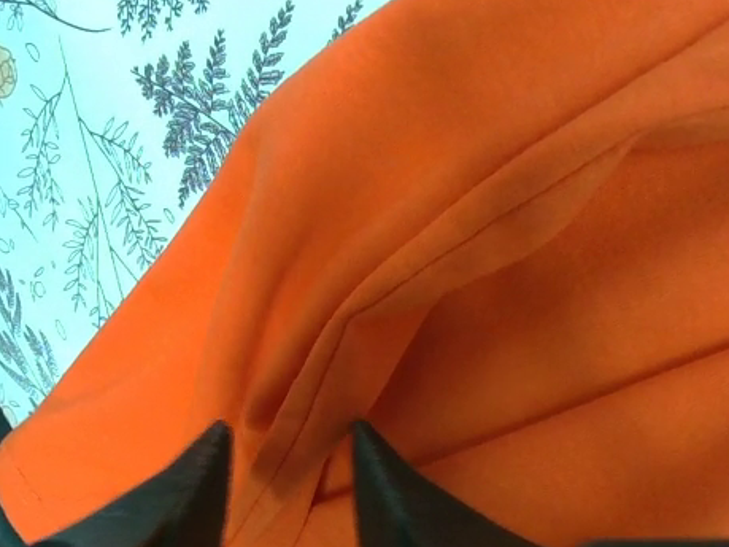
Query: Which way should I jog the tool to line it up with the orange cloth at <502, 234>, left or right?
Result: right
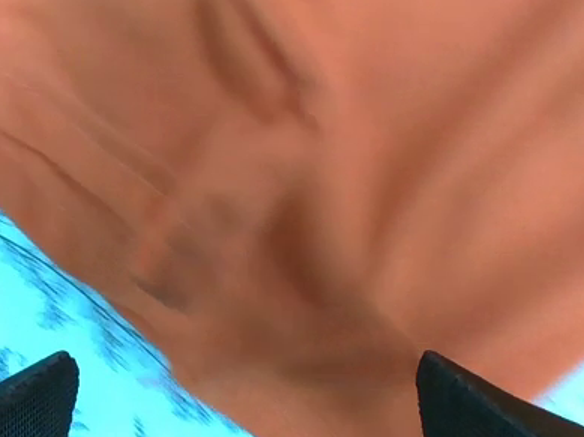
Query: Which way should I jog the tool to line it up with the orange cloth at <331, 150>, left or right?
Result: right
